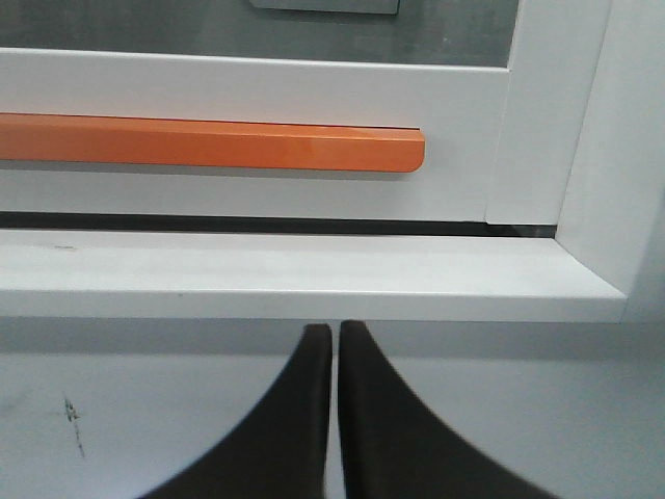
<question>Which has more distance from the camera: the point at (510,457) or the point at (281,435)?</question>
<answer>the point at (510,457)</answer>
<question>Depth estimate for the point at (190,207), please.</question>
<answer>about 356 millimeters</answer>
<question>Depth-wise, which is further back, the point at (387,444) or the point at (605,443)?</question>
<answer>the point at (605,443)</answer>
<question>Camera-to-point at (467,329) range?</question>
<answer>about 320 millimeters</answer>
